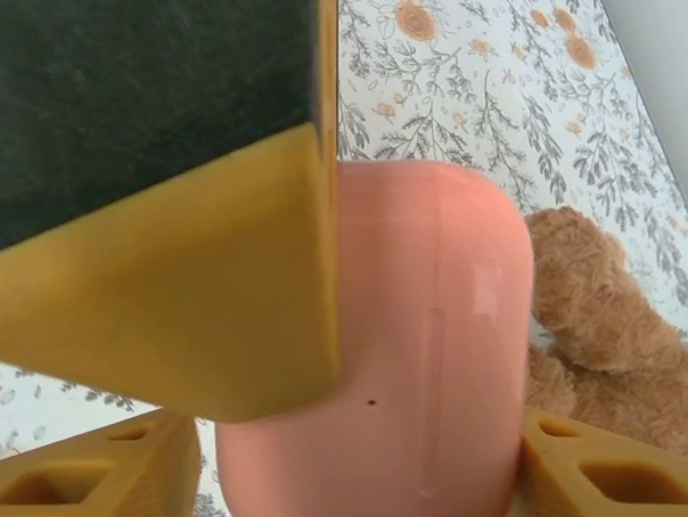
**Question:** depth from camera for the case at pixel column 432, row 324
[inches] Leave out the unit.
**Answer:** 2.6

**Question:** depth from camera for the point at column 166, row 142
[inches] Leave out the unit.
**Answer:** 1.5

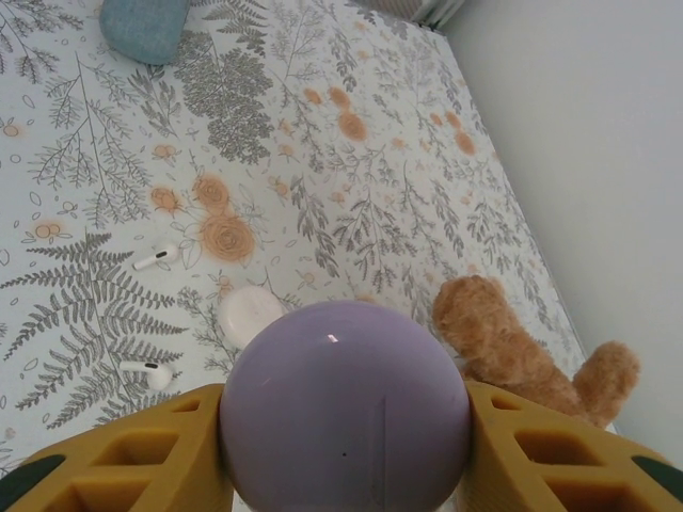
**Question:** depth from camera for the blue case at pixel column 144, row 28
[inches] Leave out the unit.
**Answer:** 13.6

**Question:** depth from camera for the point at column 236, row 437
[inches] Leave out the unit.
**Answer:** 3.0

